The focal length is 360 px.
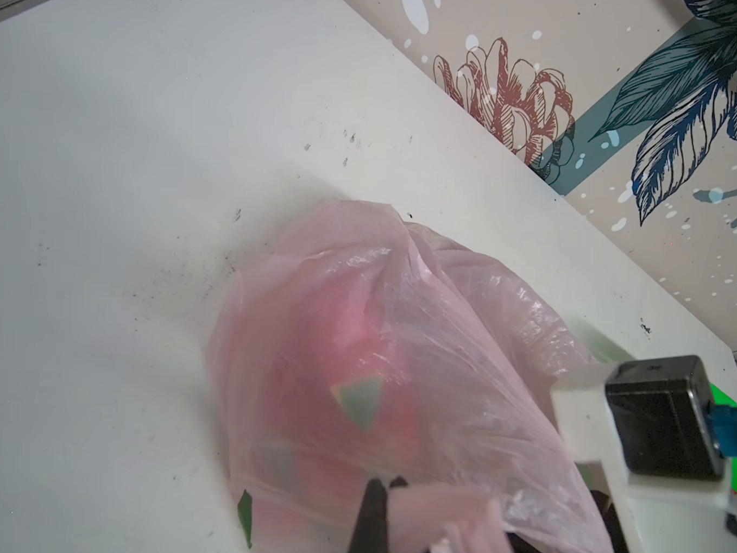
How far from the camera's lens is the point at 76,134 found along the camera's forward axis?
0.845 feet

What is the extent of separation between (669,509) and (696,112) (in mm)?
592

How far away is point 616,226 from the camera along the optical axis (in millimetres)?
640

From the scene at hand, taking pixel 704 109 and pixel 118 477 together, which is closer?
pixel 118 477

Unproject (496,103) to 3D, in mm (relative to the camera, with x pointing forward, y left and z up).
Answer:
(559, -196, 246)

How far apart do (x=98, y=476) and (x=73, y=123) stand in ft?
0.70

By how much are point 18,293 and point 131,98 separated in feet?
0.52

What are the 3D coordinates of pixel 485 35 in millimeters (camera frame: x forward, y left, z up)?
(504, -162, 307)

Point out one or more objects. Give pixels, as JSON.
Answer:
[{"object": "plastic bag", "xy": [373, 318]}]

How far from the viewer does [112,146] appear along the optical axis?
0.27m

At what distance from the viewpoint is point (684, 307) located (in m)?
0.69

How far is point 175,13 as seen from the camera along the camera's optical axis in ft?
1.14

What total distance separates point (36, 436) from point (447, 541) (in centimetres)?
21.1

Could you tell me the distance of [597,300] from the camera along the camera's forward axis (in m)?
0.53

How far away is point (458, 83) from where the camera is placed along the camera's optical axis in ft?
1.82

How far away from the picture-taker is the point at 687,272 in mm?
663

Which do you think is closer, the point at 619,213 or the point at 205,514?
the point at 205,514

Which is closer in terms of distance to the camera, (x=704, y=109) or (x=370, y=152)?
(x=370, y=152)
